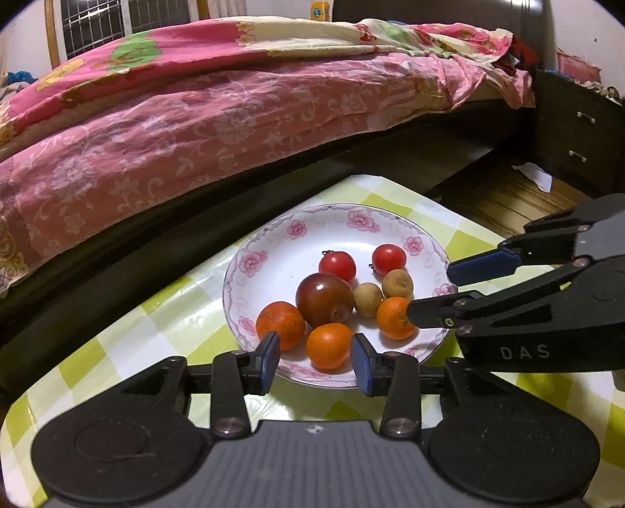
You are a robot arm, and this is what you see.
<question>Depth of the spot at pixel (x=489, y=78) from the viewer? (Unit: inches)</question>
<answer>roughly 20.5 inches</answer>
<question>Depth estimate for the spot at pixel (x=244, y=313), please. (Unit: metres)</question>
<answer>roughly 0.215 metres</answer>
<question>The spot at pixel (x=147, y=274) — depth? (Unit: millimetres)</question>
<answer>roughly 248 millimetres</answer>
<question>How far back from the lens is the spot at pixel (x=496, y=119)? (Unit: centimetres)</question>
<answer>roughly 66.5 centimetres</answer>
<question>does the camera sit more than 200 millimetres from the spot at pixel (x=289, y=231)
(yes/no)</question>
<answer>yes</answer>
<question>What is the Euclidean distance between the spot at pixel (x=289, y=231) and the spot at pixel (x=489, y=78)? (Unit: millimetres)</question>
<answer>roughly 698 millimetres</answer>
